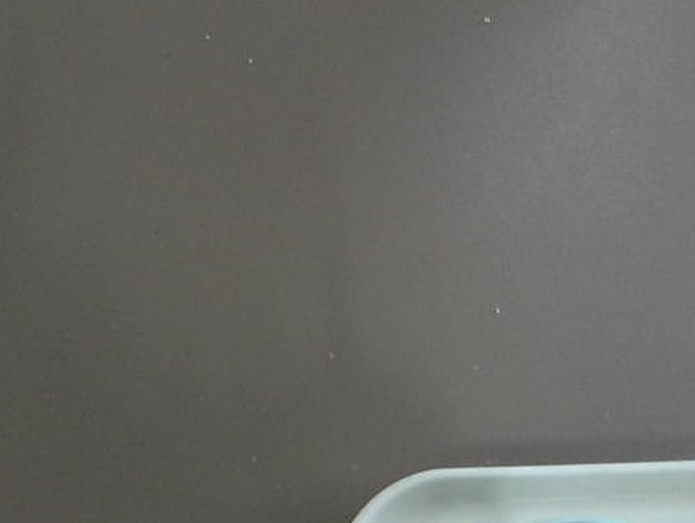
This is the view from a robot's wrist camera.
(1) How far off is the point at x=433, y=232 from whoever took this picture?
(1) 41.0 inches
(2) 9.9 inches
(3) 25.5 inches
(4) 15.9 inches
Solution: (2)
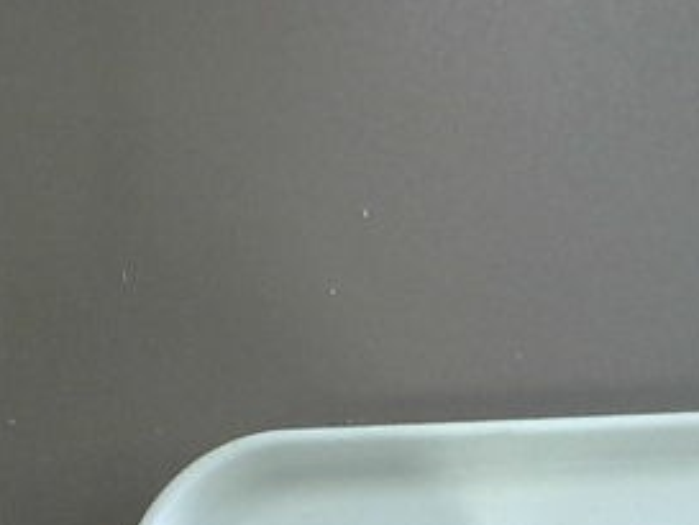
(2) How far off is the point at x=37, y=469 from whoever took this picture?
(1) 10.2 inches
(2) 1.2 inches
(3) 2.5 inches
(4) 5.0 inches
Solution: (1)
